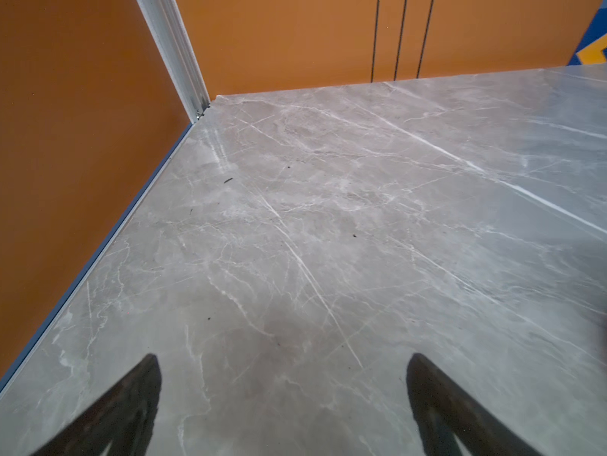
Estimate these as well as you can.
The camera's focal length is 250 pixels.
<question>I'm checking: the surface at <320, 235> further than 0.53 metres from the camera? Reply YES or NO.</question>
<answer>NO</answer>
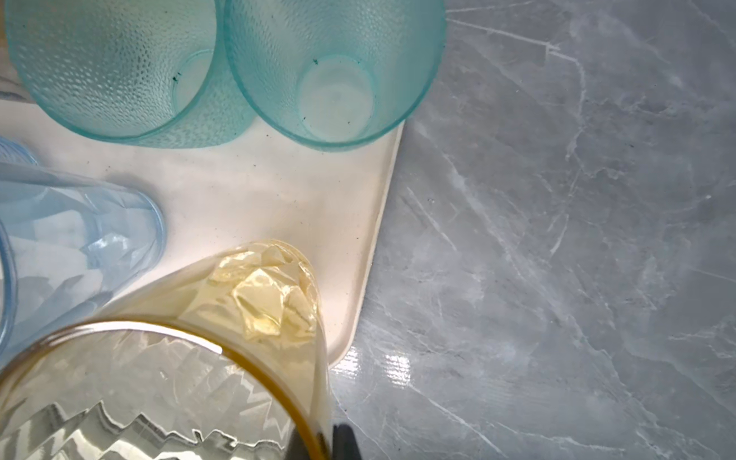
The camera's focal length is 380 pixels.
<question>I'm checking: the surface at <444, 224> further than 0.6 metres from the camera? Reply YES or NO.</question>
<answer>NO</answer>
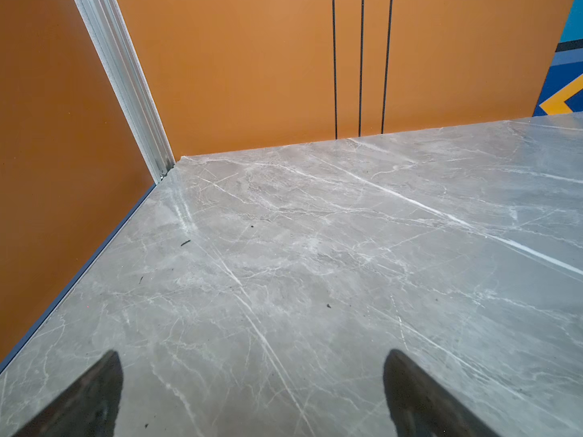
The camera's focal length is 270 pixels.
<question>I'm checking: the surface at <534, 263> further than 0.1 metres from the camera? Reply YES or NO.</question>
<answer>YES</answer>
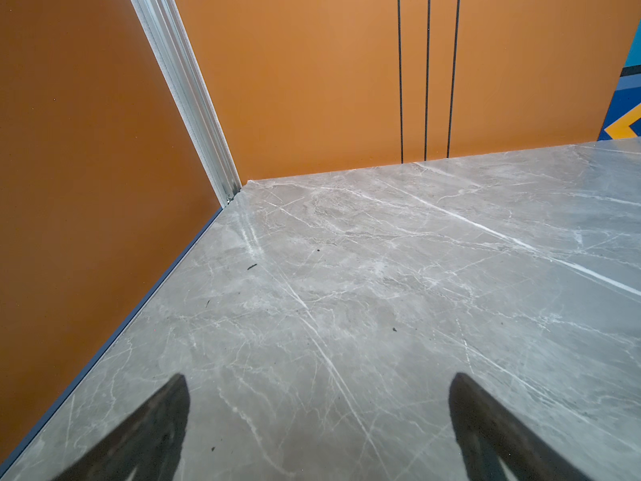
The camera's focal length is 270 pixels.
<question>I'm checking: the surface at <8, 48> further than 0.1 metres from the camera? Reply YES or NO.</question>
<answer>YES</answer>
